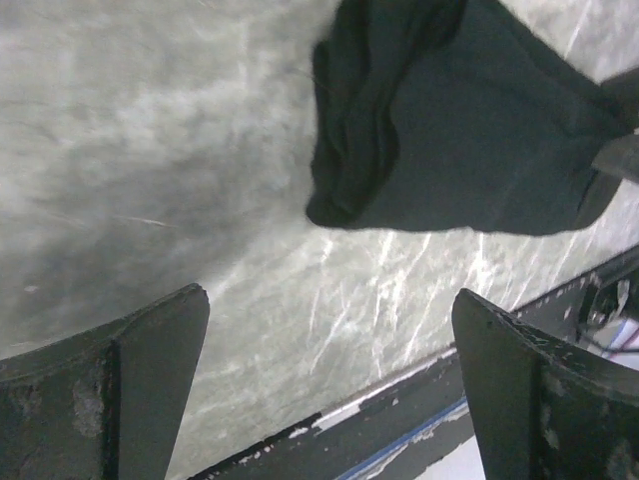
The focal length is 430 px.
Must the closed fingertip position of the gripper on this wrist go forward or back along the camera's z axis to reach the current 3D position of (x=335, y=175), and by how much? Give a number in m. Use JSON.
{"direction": "forward", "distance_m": 0.030}

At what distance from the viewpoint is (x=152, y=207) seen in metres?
0.144

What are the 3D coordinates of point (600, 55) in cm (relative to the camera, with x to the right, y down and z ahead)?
(17.6, -11.5, 25.8)

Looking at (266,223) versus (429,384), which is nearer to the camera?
(266,223)

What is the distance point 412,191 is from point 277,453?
0.153 meters

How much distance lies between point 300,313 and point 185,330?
0.247 feet

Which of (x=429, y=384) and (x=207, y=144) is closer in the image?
(x=207, y=144)

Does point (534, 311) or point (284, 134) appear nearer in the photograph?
point (284, 134)

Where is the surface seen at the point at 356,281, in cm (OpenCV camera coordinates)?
(1.9, 2.0, 21.2)

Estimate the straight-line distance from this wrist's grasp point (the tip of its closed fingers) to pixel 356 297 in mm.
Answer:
70

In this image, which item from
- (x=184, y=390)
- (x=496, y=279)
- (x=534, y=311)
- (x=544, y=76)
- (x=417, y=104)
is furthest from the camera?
(x=534, y=311)

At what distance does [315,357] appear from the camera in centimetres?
21.7

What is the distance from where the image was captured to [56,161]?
124mm

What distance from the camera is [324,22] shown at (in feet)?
0.497

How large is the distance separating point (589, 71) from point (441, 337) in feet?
0.631

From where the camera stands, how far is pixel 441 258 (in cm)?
24.5

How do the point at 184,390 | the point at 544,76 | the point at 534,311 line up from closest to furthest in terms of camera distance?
1. the point at 184,390
2. the point at 544,76
3. the point at 534,311

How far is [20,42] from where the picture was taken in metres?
0.110

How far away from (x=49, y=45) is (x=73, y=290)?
71mm

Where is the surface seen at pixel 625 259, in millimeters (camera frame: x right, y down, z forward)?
(319, 20, 426)

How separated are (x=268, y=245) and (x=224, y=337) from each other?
0.140ft

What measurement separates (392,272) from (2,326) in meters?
0.162

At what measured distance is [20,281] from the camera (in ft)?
0.430

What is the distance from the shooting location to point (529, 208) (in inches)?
10.39

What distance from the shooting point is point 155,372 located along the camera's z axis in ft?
0.365

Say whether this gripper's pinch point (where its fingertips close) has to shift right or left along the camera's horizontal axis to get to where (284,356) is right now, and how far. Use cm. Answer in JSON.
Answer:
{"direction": "left", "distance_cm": 1.9}

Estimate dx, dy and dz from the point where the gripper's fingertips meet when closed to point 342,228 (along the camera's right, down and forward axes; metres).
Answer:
(0.008, -0.023, 0.042)
